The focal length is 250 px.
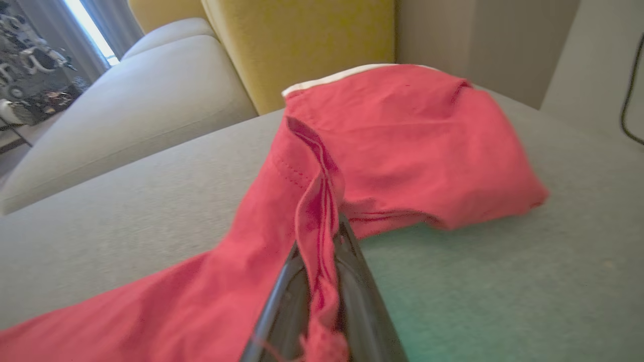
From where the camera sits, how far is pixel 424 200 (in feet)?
0.447

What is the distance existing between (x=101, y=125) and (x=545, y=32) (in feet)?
2.844

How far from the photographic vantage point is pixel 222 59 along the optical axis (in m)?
0.807

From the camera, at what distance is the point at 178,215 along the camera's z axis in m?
0.211

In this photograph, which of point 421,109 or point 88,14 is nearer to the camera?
point 421,109

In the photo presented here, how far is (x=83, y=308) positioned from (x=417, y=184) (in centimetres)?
22.3

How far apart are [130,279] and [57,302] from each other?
0.059 m

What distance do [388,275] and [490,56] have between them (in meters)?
0.439

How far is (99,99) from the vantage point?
2.161 ft

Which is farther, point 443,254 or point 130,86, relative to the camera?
point 130,86

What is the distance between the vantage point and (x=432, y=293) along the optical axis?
0.447ft

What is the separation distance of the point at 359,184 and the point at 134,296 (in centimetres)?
15.1

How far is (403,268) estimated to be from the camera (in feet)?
0.485

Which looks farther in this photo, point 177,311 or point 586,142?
point 586,142

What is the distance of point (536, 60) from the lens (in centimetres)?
43.0

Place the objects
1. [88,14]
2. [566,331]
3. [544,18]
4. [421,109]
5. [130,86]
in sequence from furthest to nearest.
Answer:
1. [88,14]
2. [130,86]
3. [544,18]
4. [421,109]
5. [566,331]

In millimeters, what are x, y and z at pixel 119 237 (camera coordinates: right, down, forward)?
(-173, 31, 207)

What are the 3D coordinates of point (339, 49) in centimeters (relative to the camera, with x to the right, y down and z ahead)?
(3.2, -28.1, 45.6)

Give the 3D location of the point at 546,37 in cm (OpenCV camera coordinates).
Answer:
(38.9, -28.5, 40.9)

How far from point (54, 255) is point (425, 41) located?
1.915ft

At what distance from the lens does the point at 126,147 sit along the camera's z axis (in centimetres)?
47.3

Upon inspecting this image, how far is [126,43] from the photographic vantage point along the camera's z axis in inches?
105.94

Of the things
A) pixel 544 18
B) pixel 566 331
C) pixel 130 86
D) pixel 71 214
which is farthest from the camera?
pixel 130 86
